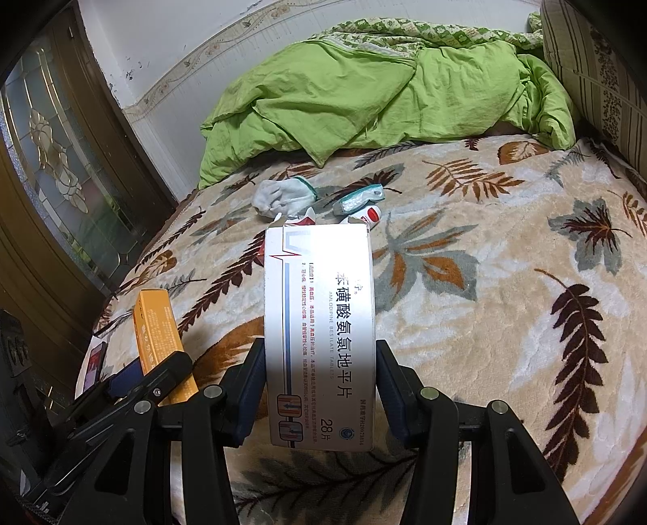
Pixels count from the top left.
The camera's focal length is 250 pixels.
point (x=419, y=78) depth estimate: 390 mm
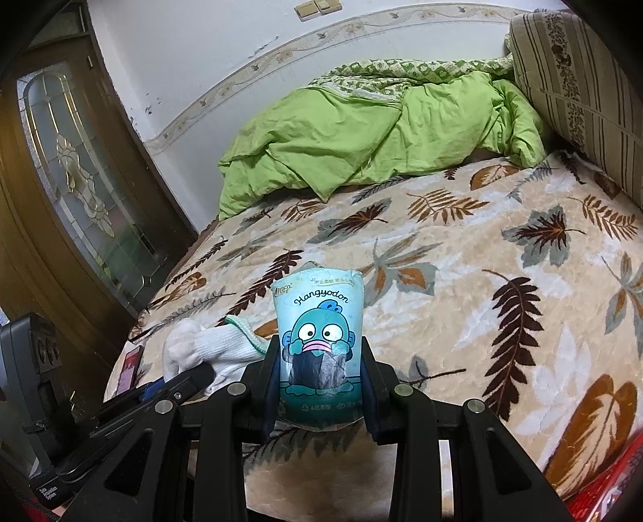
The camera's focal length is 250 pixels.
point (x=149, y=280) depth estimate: 919 mm
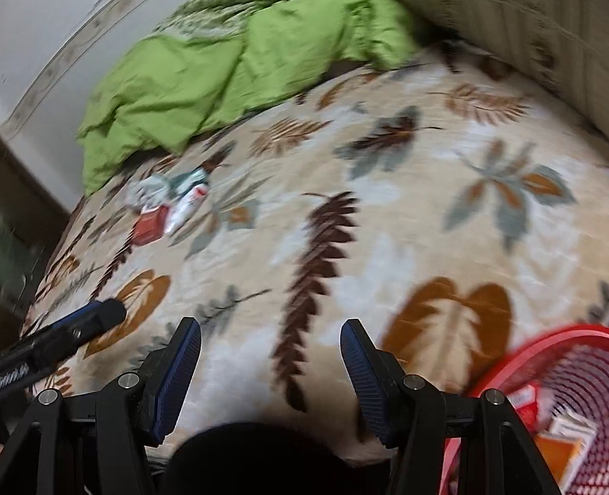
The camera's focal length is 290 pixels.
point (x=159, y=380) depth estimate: 72 mm
